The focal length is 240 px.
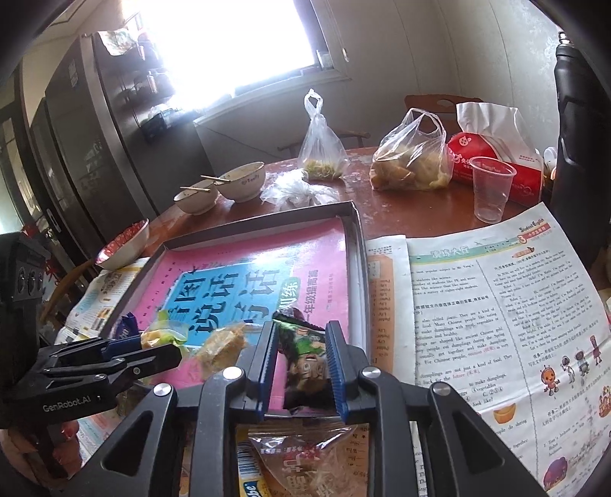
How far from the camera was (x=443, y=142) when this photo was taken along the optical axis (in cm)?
27.7

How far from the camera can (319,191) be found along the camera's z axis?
0.301 metres

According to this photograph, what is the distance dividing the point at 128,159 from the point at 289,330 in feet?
3.362

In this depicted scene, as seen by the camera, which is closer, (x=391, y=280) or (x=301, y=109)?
(x=391, y=280)

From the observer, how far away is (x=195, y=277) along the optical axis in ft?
0.929

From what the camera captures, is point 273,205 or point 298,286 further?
point 273,205

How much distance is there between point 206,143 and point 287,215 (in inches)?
49.39

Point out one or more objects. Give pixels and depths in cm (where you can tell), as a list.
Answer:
- dark green snack packet (306, 352): 12.7 cm
- red tissue pack (527, 185)
- clear cup (490, 189)

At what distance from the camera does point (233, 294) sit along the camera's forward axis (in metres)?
0.237

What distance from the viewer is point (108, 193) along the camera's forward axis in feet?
2.409

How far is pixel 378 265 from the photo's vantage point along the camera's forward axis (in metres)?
0.226

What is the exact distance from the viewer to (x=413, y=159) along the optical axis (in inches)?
11.92

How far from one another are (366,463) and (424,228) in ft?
0.827

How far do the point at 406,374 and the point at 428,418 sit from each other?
88mm

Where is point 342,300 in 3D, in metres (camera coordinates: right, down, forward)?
(0.033, 0.027, 0.193)

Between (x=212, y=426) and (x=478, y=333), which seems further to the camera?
(x=478, y=333)

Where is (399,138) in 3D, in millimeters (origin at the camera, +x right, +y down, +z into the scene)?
(158, -212, 319)

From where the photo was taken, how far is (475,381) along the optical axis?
118mm
